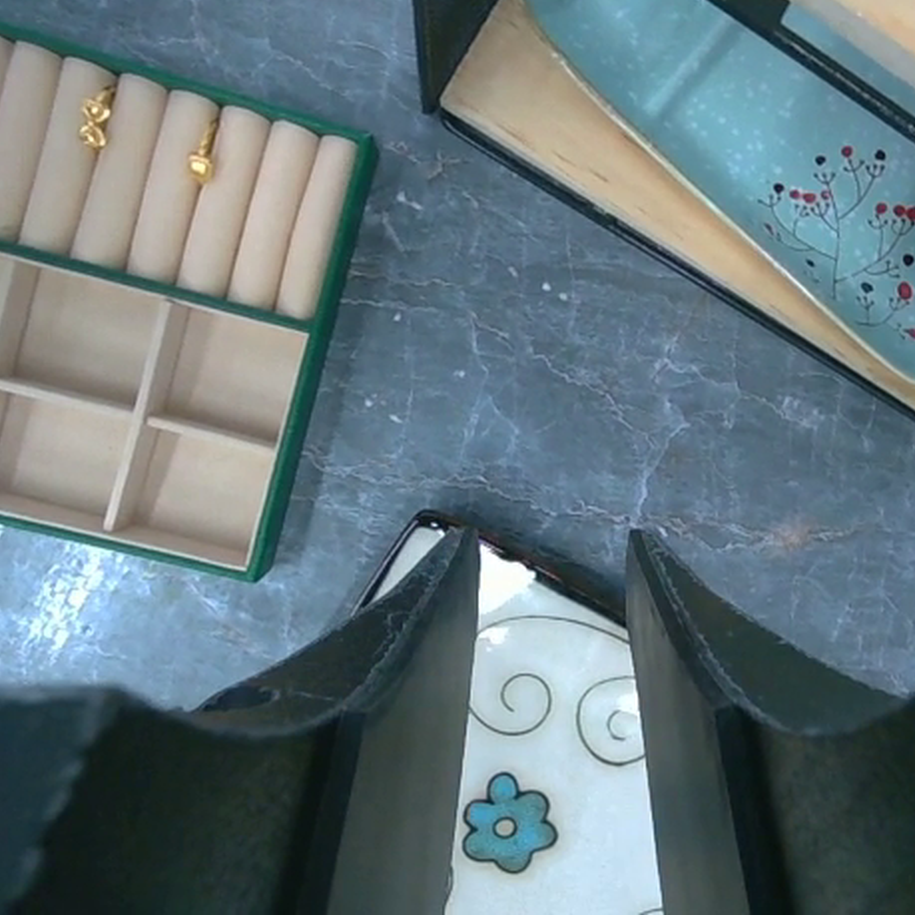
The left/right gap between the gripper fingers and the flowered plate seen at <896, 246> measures 12.2 cm to the right.
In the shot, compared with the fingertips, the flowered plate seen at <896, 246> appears higher.
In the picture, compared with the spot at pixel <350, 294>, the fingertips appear lower.
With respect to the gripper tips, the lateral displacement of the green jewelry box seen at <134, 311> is 14.5 cm to the left.
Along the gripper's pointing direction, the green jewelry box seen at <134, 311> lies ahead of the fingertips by 12.7 cm.
